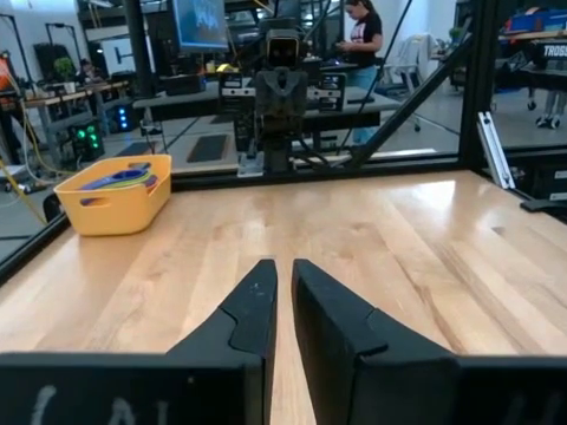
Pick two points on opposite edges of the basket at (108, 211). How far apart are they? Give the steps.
Physical span ≈ 18.1 cm
Opposite edges: (60, 199), (169, 192)
Apparent span = √((169 - 60)² + (199 - 192)²) = 109 px
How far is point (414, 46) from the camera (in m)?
4.512
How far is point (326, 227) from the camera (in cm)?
54.6
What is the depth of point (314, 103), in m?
0.570
